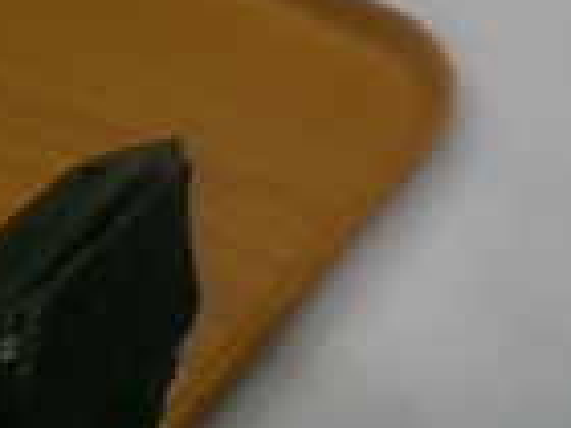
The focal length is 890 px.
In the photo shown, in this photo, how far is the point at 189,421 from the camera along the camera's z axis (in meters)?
0.182

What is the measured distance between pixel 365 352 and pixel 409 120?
69mm

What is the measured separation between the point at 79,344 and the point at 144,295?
0.011 meters

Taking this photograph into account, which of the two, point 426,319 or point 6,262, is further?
point 426,319

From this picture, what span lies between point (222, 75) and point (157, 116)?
0.022 meters

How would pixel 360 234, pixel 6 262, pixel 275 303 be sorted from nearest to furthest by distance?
pixel 6 262, pixel 275 303, pixel 360 234

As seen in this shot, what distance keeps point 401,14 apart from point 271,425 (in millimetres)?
123

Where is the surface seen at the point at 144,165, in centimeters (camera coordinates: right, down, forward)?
(-1.3, -0.5, 8.8)

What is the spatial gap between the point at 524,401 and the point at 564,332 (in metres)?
0.020

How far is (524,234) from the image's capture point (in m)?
0.213

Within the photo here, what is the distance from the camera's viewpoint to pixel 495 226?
0.215 m

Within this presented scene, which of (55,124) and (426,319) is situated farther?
(55,124)

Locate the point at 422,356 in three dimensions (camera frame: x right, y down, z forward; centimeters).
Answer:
(3.0, 3.1, 19.4)

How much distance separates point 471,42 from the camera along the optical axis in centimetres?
25.8

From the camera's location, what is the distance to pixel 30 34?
26.4cm

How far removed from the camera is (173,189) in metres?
0.090

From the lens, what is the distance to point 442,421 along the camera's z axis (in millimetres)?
184

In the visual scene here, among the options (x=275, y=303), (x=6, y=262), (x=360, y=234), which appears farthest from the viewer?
(x=360, y=234)

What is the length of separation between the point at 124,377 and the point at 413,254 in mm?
136

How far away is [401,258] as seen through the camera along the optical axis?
0.211 meters

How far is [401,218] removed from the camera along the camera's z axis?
8.61 inches

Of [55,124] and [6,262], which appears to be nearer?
[6,262]

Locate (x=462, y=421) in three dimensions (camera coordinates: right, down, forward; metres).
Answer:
(0.037, 0.043, 0.184)
